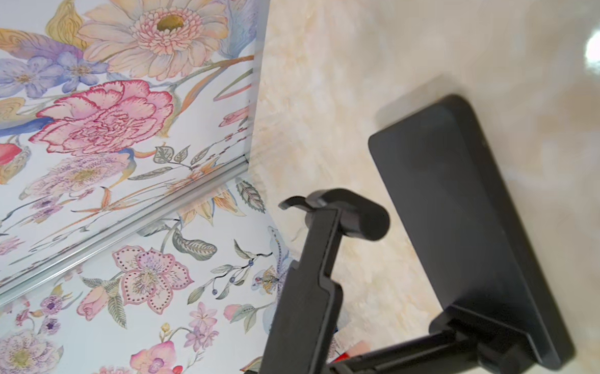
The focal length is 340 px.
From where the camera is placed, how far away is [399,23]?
137mm

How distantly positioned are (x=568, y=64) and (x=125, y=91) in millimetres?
339

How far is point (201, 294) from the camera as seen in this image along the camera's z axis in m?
0.791

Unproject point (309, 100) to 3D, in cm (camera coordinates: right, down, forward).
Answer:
(0.7, -5.7, 24.9)

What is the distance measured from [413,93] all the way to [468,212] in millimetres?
52

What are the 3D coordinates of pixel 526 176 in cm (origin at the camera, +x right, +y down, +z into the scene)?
(7.6, -0.3, 11.5)

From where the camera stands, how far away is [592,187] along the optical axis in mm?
97

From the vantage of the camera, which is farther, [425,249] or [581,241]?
[425,249]

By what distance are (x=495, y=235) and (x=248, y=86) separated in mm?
401

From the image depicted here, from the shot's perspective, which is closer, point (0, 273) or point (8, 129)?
point (8, 129)

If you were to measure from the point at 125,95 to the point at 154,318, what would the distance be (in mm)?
585

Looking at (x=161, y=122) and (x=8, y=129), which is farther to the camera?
(x=161, y=122)

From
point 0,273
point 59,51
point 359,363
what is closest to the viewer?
point 359,363

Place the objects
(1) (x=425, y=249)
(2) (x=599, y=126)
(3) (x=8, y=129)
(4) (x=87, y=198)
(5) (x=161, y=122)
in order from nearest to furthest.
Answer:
(2) (x=599, y=126)
(1) (x=425, y=249)
(3) (x=8, y=129)
(5) (x=161, y=122)
(4) (x=87, y=198)

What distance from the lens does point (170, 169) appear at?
62.5cm

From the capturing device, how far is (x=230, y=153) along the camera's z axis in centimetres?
73.6

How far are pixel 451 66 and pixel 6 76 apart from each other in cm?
28.2

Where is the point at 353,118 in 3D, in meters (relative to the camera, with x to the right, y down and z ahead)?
(0.031, -0.037, 0.203)

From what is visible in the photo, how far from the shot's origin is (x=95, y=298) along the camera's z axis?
2.460 ft

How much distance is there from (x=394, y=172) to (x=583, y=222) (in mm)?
84

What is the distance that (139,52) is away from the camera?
0.963 feet

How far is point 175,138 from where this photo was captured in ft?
1.644

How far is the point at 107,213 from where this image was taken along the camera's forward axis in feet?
2.156
